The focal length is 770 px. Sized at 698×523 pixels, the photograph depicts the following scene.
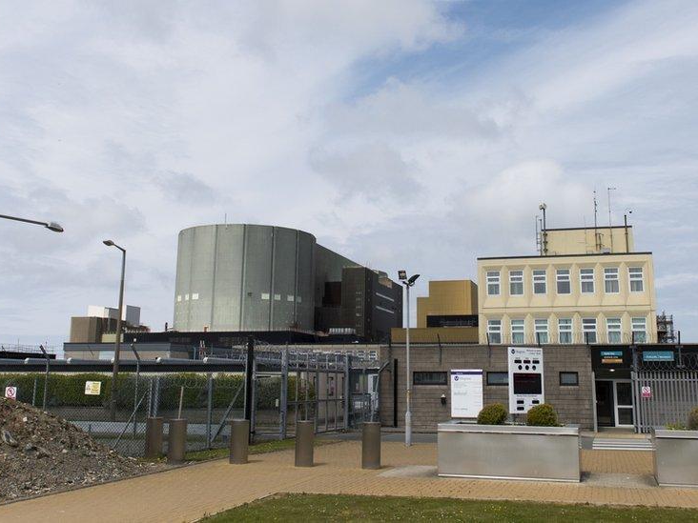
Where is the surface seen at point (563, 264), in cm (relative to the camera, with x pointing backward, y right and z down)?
(-4989, 1391, 19)

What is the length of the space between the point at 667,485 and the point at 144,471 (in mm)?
11249

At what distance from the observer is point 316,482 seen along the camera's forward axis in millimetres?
15858

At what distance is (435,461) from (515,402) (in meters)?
14.7

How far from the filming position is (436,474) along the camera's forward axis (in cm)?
1736

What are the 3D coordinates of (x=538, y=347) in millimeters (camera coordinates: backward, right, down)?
(-34917, 8609, 3905)

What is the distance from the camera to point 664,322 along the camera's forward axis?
65595 mm

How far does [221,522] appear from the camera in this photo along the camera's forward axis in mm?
11130

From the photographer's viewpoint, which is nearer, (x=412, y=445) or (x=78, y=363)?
(x=412, y=445)

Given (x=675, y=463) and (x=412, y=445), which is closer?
(x=675, y=463)

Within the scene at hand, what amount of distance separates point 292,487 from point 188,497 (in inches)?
86.9

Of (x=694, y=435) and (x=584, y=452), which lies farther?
(x=584, y=452)

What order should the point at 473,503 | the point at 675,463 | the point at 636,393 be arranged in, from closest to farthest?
the point at 473,503 < the point at 675,463 < the point at 636,393

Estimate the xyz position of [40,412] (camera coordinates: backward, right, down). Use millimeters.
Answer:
(-18069, -7266, 3572)

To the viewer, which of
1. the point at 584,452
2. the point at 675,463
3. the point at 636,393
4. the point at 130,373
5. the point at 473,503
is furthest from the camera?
the point at 130,373

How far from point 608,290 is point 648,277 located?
8.20 ft

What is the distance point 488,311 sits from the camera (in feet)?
166

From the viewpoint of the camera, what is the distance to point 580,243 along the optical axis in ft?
205

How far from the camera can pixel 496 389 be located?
117 ft

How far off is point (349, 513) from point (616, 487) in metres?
6.55

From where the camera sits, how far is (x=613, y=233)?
61.1 meters

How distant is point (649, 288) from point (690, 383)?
729 inches

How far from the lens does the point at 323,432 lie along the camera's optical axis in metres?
30.8
